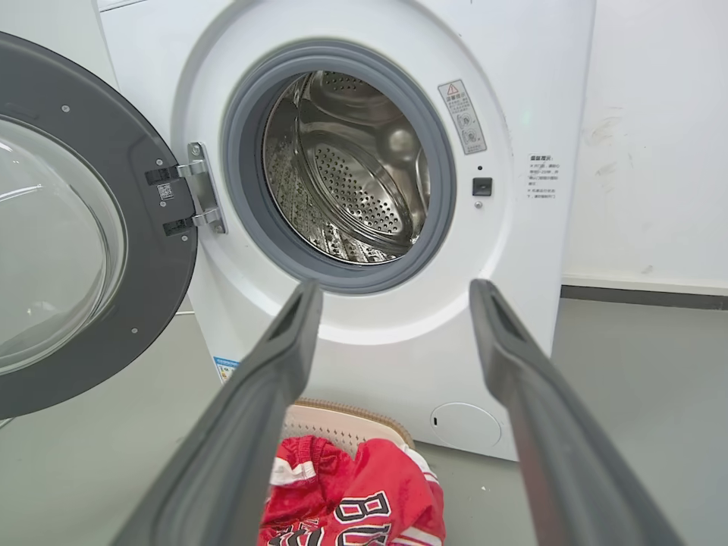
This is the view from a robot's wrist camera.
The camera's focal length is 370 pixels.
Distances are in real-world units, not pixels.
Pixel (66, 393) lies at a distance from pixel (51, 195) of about 28.2 cm.
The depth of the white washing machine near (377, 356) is 59.2 cm.
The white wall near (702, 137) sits 77.2 cm from the camera.
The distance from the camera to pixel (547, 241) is 41.4 cm.
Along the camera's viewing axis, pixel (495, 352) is 8.3 cm out.
